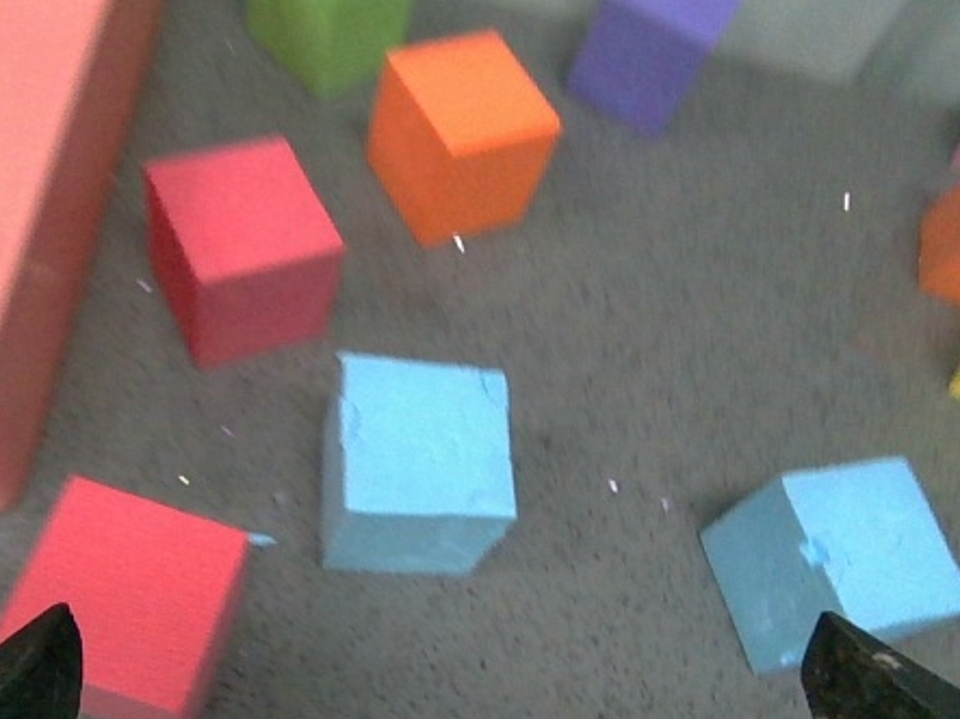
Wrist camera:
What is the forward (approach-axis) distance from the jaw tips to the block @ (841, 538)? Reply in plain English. It's 180 mm.
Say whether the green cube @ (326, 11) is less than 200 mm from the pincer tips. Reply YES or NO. NO
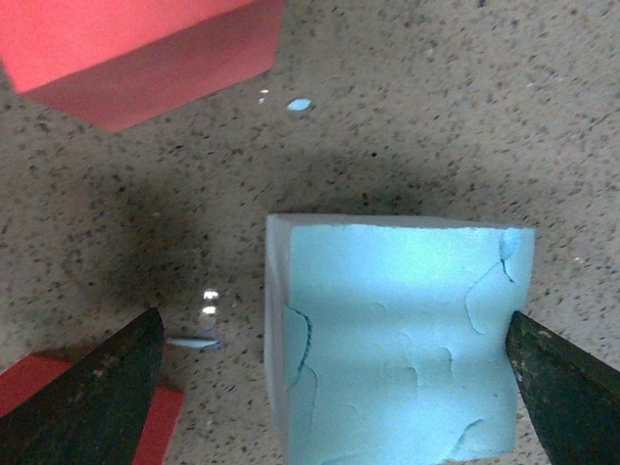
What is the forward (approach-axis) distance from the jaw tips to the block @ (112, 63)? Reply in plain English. It's 14 mm.
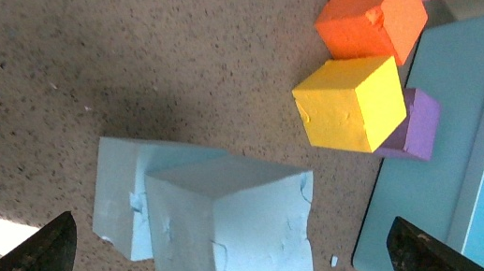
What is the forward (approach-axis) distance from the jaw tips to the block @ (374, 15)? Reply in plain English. It's 237 mm.
